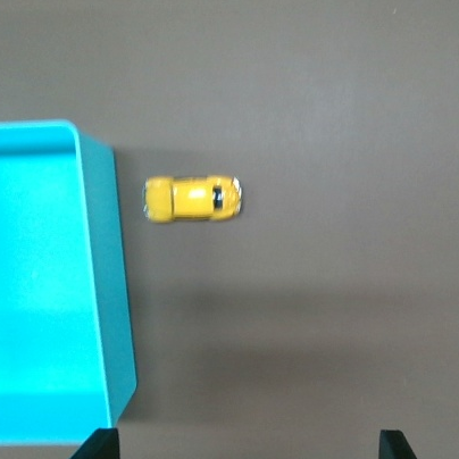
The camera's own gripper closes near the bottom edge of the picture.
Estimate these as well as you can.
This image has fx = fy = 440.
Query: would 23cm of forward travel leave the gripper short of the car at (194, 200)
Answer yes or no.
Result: yes
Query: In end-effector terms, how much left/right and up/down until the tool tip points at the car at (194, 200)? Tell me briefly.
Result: You'd go 8.3cm left and 11.3cm up.
